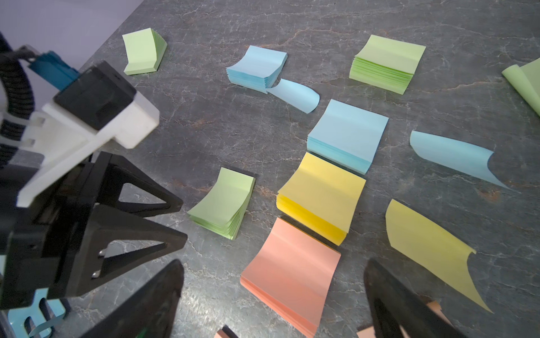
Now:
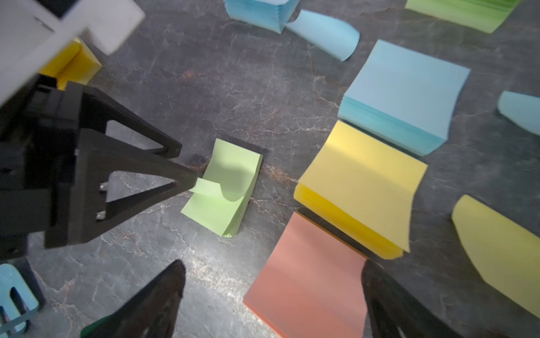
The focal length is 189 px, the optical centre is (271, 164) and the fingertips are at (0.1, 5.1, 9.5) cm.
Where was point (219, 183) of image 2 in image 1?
[221, 200]
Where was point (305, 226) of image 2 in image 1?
[286, 228]
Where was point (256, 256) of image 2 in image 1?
[249, 254]
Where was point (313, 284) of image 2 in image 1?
[292, 269]
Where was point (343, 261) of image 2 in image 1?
[314, 251]
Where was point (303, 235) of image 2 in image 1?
[284, 234]
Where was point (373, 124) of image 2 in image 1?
[330, 154]
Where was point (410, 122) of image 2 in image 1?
[350, 152]
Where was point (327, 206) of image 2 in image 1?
[301, 211]
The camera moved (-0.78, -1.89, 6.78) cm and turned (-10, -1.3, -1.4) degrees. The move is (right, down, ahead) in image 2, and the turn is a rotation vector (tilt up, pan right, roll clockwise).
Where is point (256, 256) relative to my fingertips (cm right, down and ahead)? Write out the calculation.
In image 1: (249, 254)
Lens distortion: small
Without the rotation = (249, 254) rotated by (10, 1.3, 1.4) degrees = (253, 216)
Parallax in y = 216 - 256 = -40 px
Pixels from centre = 216 - 164 = 52 px
Depth = (focal length · move down - pixels from centre · move ahead) / parallax = (189 · (-1.89) - 52 · 6.78) / (-40) = (-357.21 - 352.56) / (-40) = -709.77 / (-40) = 17.7 cm
Right of the camera ≈ -1.4 cm
Down from the camera ≈ 8.1 cm
From the fingertips = (right, down, depth) - fingertips = (-1.4, 8.1, 17.7) - (0.1, 5.1, 9.5) = (-1.5, 3.0, 8.2) cm
Between the fingers? no
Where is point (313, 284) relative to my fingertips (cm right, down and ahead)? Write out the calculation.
In image 1: (292, 269)
Lens distortion: small
Without the rotation = (292, 269) rotated by (10, 1.3, 1.4) degrees = (293, 230)
Parallax in y = 230 - 284 = -54 px
Pixels from centre = 230 - 164 = 66 px
Depth = (focal length · move down - pixels from centre · move ahead) / parallax = (189 · (-1.89) - 66 · 6.78) / (-54) = (-357.21 - 447.48) / (-54) = -804.69 / (-54) = 14.9 cm
Right of the camera ≈ 3.3 cm
Down from the camera ≈ 8.8 cm
From the fingertips = (right, down, depth) - fingertips = (3.3, 8.8, 14.9) - (0.1, 5.1, 9.5) = (3.2, 3.7, 5.4) cm
Between the fingers? no
